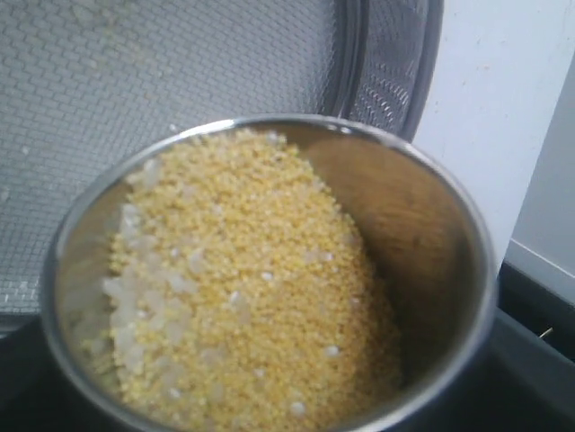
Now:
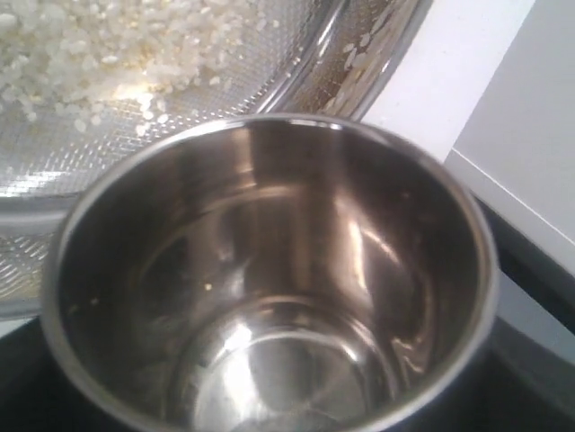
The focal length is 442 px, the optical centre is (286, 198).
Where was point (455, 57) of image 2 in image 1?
[489, 146]
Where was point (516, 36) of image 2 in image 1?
[555, 121]
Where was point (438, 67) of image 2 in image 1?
[473, 157]
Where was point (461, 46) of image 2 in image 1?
[493, 135]
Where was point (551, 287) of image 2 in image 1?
out of view
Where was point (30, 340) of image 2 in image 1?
on the gripper
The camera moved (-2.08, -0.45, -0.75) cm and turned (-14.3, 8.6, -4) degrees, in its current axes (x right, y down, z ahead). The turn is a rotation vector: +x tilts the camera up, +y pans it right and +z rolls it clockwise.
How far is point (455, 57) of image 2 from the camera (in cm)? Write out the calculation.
Match in image 1: (489, 146)
Lens distortion: small
Without the rotation = (489, 146) rotated by (14.3, -8.6, 4) degrees = (429, 47)
Shift in x = 429 - 455 = -26 px
Pixels from centre = 429 - 286 = 143 px
Depth = (focal length * move right - pixels from centre * move ahead) / shift = (442 * (-2.08) - 143 * (-0.75)) / (-26) = (-919.36 - (-107.25)) / (-26) = -812.11 / (-26) = 31.2 cm
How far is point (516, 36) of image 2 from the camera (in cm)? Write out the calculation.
Match in image 1: (555, 121)
Lens distortion: small
Without the rotation = (555, 121) rotated by (14.3, -8.6, 4) degrees = (494, 28)
Shift in x = 494 - 516 = -22 px
Pixels from centre = 494 - 286 = 208 px
Depth = (focal length * move right - pixels from centre * move ahead) / shift = (442 * (-2.08) - 208 * (-0.75)) / (-22) = (-919.36 - (-156)) / (-22) = -763.36 / (-22) = 34.7 cm
